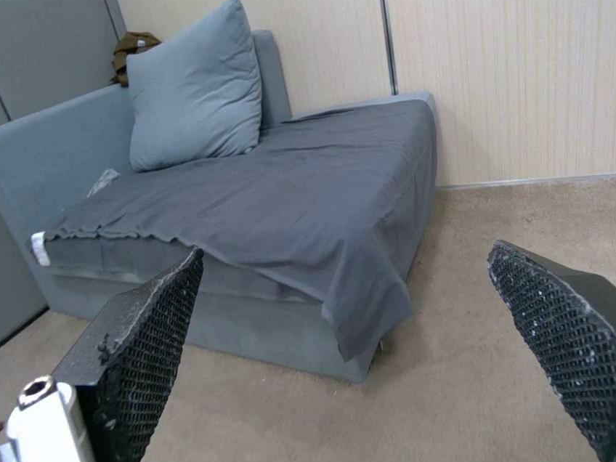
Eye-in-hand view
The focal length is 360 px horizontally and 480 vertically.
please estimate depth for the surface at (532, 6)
94.3 cm
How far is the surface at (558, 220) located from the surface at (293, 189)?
72.9 cm
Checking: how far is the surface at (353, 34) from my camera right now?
120.7 cm
